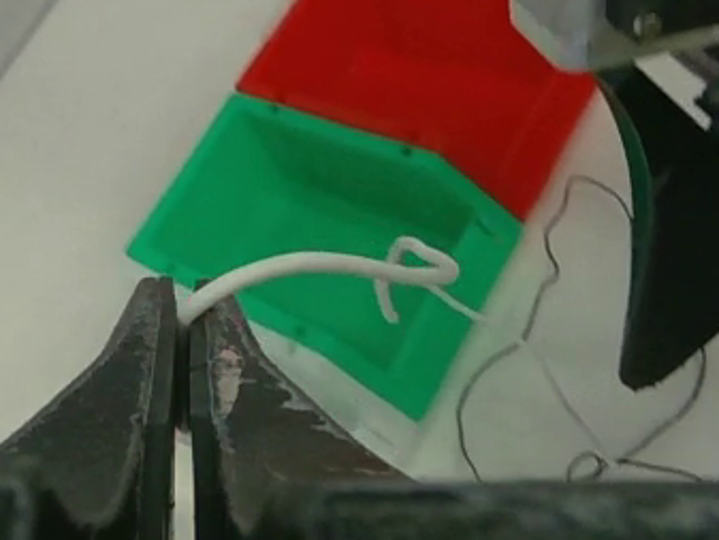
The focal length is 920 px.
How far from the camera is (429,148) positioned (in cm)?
49.4

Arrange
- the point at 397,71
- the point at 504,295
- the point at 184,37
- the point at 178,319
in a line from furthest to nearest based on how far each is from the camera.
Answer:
the point at 184,37, the point at 397,71, the point at 504,295, the point at 178,319

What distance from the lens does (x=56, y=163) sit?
67.3 cm

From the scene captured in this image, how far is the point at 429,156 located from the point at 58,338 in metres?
0.281

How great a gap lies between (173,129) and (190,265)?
14.6 centimetres

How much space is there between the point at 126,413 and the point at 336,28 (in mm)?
538

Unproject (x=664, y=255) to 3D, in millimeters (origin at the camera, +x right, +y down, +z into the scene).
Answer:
(94, -6, 311)

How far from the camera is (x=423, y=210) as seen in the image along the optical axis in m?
0.532

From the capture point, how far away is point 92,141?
0.672 m

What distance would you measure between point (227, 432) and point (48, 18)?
2.486ft

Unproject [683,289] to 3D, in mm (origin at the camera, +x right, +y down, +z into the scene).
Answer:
(102, 5, 321)

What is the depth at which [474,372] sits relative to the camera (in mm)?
518

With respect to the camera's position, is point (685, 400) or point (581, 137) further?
point (581, 137)

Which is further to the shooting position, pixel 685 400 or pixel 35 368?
pixel 35 368

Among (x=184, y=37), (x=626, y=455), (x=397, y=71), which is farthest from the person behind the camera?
(x=184, y=37)

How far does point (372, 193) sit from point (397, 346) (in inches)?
3.56

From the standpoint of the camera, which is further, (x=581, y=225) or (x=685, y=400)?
(x=581, y=225)

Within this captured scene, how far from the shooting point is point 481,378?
51.6cm

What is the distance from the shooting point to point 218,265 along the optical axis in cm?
57.9

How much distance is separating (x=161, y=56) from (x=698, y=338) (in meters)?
0.483

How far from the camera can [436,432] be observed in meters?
0.508

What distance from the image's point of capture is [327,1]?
1.913 ft

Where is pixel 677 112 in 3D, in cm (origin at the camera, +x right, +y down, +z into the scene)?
(9.0, -4.7, 28.3)
